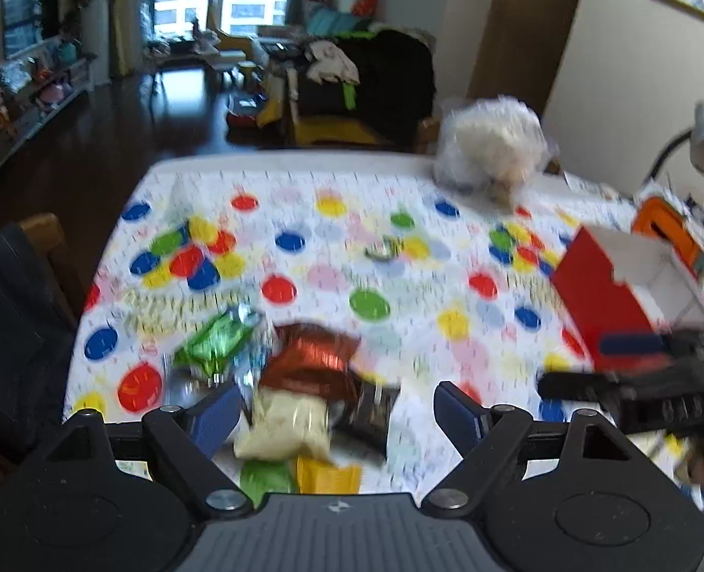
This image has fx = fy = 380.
1. Give the range difference of the balloon-print tablecloth at [393, 274] relative to the red-brown packet at [314, 360]. No need to be exact. Tell me briefly.
Estimated 175 millimeters.
2. Depth check: which is nearer the camera, the green packet at [213, 337] or the point at [151, 272]? Tell me briefly.
the green packet at [213, 337]
3. what depth is the black packet at [367, 411] at
No need to be exact. Tell me briefly.
Around 302 millimeters.
4. What's the straight distance from the cream packet at [286, 426] over to the green packet at [213, 337]? No need to be exact. Tell me briefly.
Around 105 millimeters, point to point.
5. I want to know how far the cream packet at [286, 426] is from the camera. No need to be exact. Tell me briefly.
Around 265 millimeters.
6. From the camera's viewpoint, is the point at [391, 387] closer in than the point at [143, 67]? Yes or no?
yes
